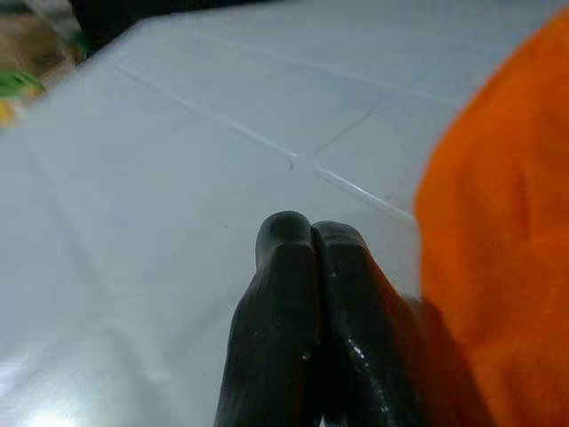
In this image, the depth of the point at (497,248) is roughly 11 centimeters.
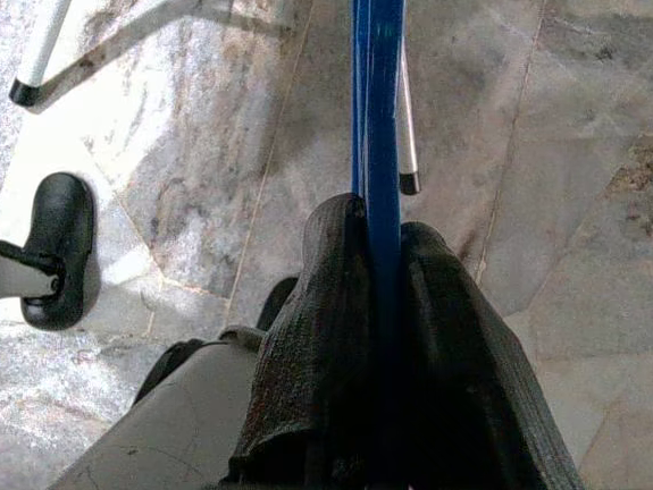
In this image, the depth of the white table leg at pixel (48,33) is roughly 54 centimeters.
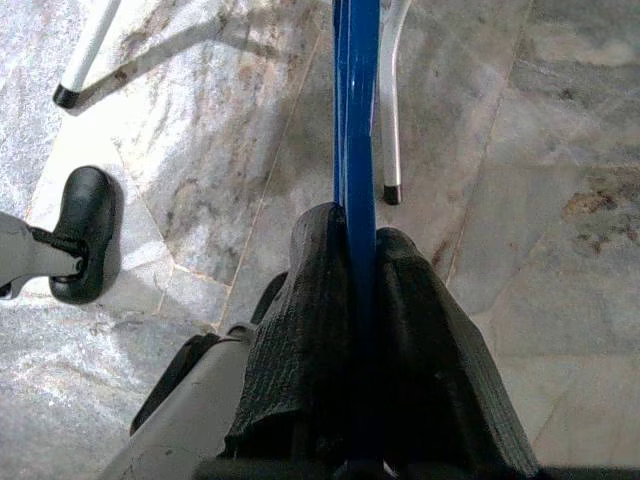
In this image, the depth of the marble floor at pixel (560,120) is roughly 68 centimeters.
